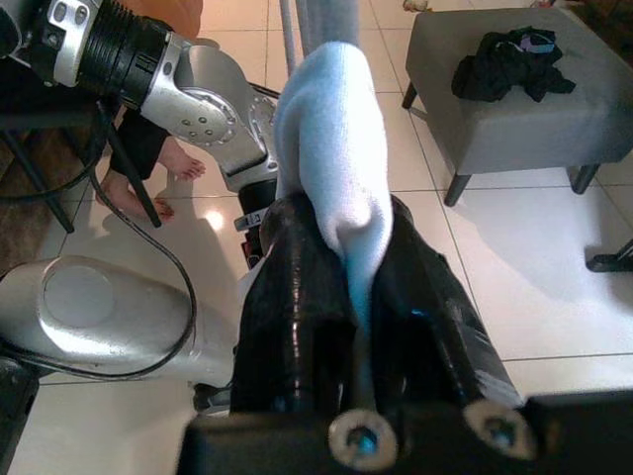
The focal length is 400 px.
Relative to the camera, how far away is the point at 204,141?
0.301m

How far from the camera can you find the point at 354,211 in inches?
2.55

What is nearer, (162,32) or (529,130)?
(162,32)

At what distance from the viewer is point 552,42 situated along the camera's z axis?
97.3 centimetres

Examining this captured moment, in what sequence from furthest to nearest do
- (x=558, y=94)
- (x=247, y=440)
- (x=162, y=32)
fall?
1. (x=558, y=94)
2. (x=162, y=32)
3. (x=247, y=440)

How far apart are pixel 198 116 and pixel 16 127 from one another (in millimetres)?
783

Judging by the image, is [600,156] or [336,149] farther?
[600,156]

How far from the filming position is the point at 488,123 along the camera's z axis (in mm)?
924

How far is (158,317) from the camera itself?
0.352 meters

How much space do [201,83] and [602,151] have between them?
1.101m

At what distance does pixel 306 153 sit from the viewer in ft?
0.221

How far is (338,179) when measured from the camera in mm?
64

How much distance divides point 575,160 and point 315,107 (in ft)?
3.913

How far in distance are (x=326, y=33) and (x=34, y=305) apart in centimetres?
31.4

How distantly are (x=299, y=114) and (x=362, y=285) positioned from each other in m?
0.032

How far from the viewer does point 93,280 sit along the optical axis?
320 millimetres

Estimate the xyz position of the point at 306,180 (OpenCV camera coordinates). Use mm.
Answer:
(-1, -9, 68)

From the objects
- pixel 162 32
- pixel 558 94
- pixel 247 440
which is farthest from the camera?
pixel 558 94

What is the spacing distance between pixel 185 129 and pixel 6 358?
0.212m

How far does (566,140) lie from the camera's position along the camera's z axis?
964 mm

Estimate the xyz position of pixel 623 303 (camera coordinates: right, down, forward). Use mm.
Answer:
(751, 172, 952)

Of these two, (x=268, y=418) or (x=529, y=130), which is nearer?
(x=268, y=418)

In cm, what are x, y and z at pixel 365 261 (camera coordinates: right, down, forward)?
(0.8, 0.5, 6.4)
